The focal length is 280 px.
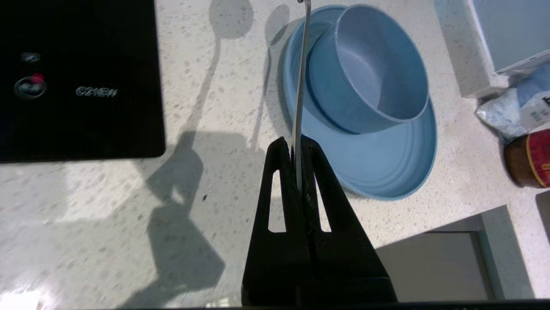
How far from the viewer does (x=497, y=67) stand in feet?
1.271

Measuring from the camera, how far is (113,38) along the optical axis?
18.9 centimetres

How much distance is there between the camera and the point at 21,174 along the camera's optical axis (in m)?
0.154

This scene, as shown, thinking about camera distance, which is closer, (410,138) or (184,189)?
(184,189)

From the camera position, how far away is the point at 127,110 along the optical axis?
0.183 meters

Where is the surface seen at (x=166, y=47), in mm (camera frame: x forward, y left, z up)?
(212, 82, 84)

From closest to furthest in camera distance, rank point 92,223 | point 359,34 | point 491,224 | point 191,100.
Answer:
point 92,223 → point 191,100 → point 359,34 → point 491,224

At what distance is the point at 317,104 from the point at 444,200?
0.212 metres

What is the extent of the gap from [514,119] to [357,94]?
34.3cm

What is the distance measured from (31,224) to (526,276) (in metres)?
0.572

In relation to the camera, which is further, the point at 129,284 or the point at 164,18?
the point at 164,18

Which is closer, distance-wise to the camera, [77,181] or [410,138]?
[77,181]

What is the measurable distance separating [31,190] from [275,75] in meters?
0.195

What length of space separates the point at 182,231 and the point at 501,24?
18.77 inches

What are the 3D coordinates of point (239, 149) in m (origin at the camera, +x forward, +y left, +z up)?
(0.222, 0.028, 0.007)

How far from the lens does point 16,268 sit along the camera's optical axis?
0.144 m

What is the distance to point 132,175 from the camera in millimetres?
180

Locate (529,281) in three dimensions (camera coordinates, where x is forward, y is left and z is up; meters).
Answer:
(0.396, -0.368, -0.178)

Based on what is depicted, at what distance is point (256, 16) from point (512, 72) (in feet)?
1.258

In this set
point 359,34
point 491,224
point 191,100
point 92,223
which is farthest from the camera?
point 491,224

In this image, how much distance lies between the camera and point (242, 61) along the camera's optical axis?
0.797 ft

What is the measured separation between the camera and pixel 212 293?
0.187 meters

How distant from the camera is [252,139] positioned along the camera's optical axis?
0.230m
